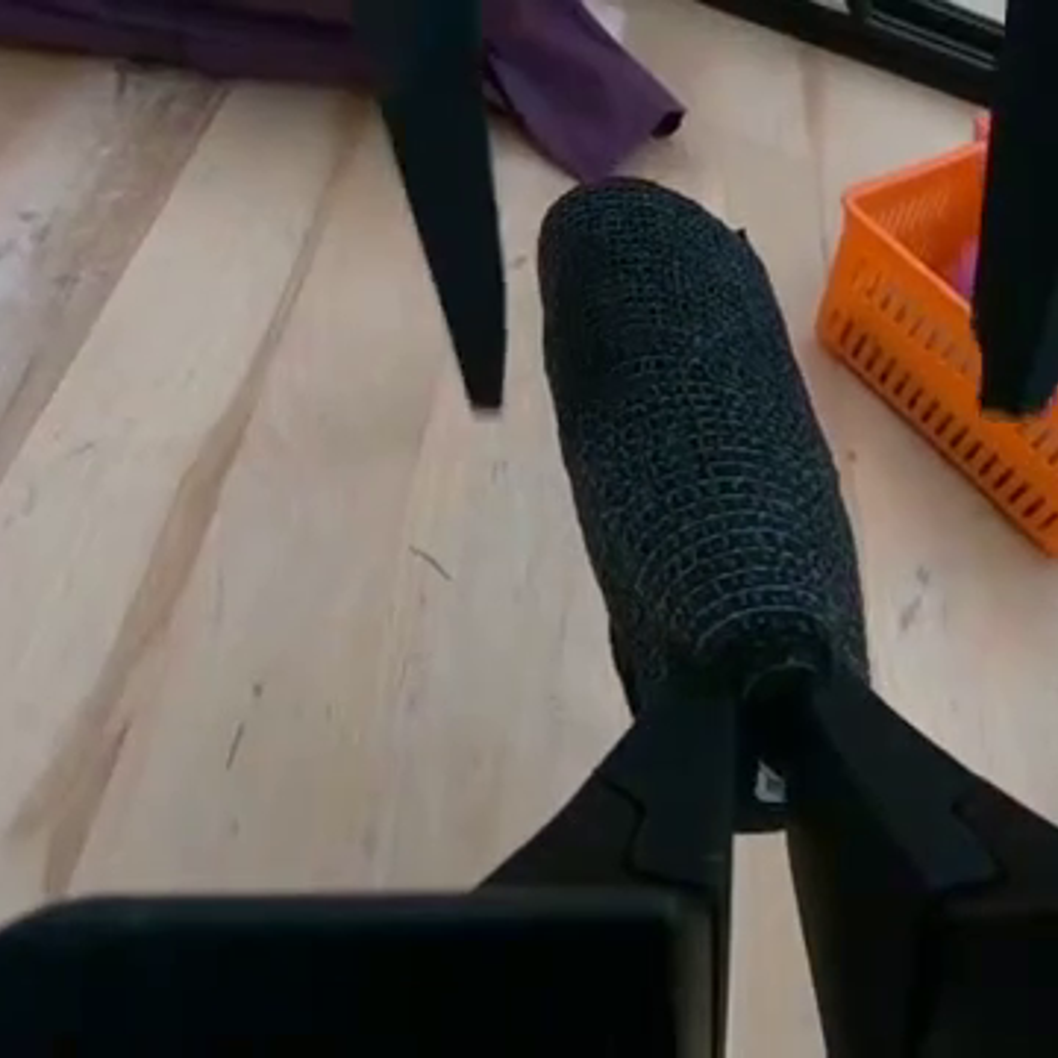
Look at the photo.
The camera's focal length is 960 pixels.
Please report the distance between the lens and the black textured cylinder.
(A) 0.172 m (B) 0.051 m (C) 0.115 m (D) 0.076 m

(C) 0.115 m

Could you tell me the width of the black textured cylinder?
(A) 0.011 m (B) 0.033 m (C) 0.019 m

(B) 0.033 m

